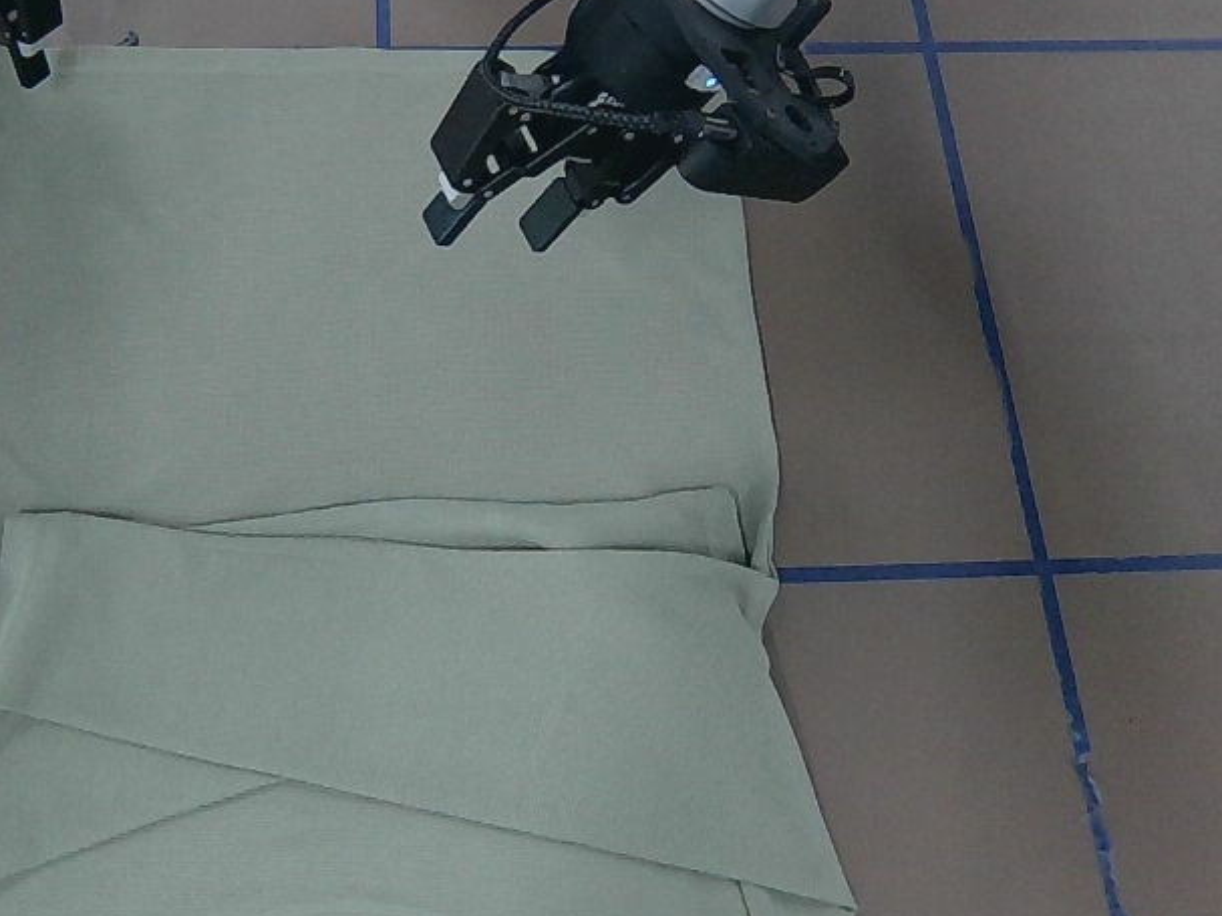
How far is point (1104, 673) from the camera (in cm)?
83.2
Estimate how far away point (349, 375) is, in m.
0.89
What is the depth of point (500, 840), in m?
0.77
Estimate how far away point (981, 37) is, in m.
1.03
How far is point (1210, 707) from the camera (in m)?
0.82
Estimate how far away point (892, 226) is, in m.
0.96
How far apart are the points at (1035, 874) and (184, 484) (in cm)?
54.2
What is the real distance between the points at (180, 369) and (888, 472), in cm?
45.4
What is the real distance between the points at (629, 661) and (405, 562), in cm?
14.3
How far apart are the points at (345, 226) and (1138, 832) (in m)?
0.61
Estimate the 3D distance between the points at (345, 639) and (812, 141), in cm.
40.5
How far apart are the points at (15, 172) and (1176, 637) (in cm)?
79.7
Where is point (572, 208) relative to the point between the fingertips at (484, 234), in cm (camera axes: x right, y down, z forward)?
4.5, -1.3, -0.6
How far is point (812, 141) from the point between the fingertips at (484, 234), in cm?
19.7
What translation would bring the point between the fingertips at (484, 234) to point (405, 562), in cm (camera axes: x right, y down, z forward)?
-4.7, 18.1, 11.0
